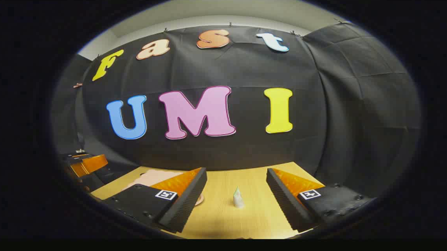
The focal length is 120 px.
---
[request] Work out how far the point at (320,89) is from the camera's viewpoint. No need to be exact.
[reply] 52 centimetres.
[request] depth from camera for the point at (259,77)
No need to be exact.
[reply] 51 centimetres.
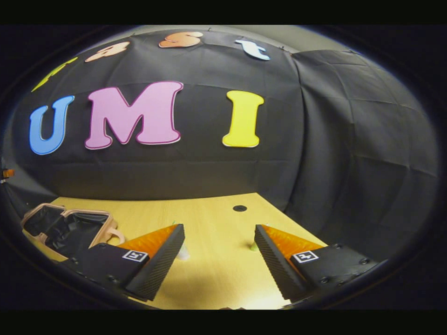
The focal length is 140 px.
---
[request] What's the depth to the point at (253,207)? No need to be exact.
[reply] 53 centimetres.
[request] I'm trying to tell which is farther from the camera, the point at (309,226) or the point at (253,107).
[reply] The point at (309,226).
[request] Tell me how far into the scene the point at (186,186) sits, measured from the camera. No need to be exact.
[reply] 54 centimetres.
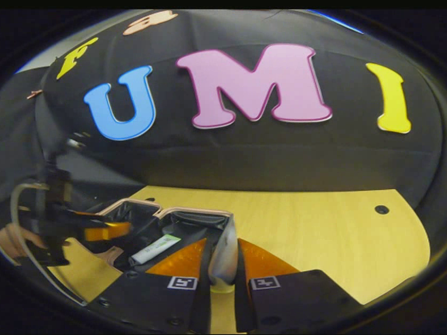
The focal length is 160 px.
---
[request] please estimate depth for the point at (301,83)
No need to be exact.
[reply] 29 centimetres.
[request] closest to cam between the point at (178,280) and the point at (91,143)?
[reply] The point at (178,280).
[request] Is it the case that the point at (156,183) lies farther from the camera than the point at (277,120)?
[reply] Yes.
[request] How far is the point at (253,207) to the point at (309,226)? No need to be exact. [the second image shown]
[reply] 48 centimetres.
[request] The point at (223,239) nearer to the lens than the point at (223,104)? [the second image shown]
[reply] Yes.
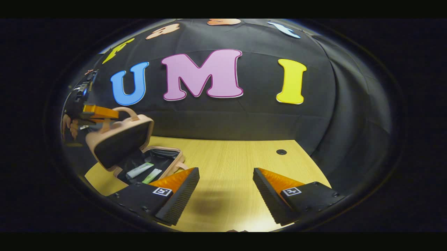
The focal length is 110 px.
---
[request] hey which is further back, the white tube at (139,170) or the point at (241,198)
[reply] The white tube at (139,170).
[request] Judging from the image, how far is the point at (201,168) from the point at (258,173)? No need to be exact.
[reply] 32 centimetres.
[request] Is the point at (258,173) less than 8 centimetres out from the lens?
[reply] No.
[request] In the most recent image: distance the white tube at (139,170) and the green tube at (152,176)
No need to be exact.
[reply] 8 centimetres.
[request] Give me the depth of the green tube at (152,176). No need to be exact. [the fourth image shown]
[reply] 31 centimetres.
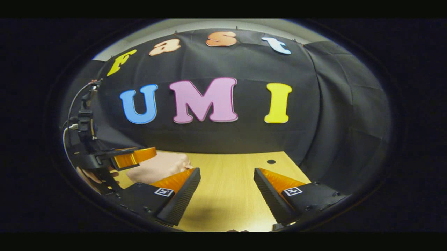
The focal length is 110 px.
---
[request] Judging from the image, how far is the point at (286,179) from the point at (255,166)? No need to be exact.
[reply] 52 centimetres.
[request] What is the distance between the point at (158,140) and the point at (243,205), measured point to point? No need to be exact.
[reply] 69 centimetres.
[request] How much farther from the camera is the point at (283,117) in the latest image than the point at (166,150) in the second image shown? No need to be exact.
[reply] 10 centimetres.
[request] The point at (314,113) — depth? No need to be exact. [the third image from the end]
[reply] 33 centimetres.
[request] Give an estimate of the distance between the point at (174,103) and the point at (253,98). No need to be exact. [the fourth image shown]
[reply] 37 centimetres.
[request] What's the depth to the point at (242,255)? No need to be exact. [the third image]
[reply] 10 centimetres.
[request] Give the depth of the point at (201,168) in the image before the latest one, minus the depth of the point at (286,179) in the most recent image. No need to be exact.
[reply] 30 centimetres.
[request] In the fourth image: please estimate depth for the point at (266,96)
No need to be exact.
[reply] 41 centimetres.
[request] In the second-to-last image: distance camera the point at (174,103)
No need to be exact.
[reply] 46 centimetres.
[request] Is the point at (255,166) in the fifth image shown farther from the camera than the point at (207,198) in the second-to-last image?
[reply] Yes.
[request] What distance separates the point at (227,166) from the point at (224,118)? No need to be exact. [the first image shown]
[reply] 30 centimetres.
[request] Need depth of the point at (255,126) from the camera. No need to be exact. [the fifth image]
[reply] 58 centimetres.
